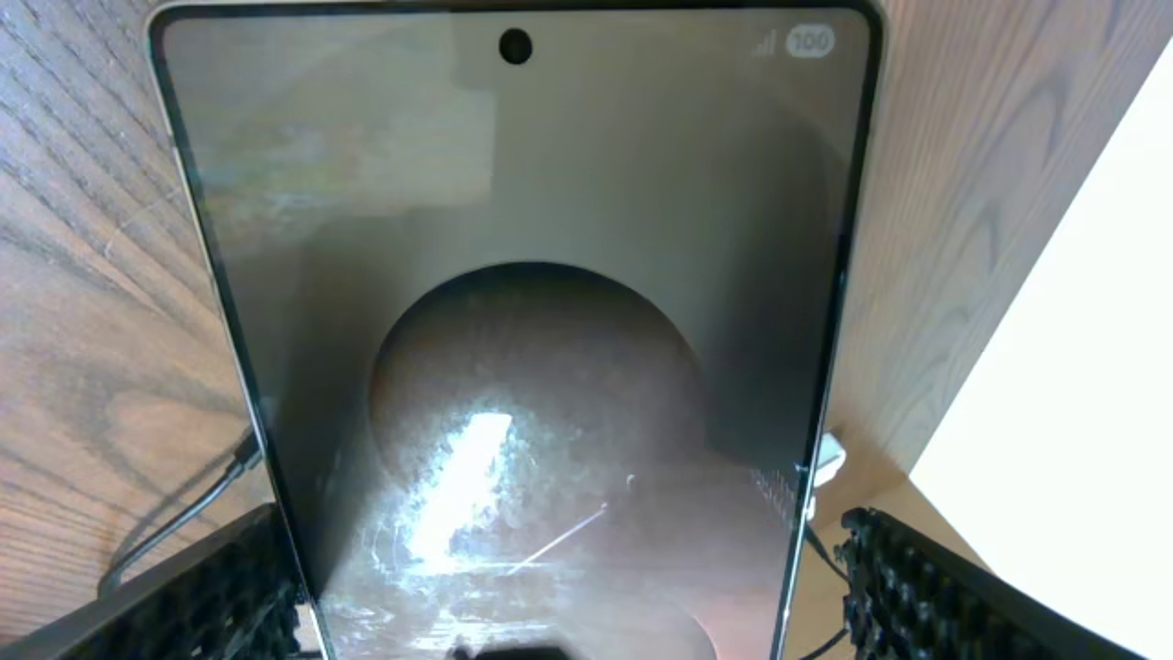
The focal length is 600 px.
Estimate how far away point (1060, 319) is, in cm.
55.4
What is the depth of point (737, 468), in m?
0.08
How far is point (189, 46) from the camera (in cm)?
6.2
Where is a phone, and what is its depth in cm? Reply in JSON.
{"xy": [523, 191], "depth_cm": 6.8}
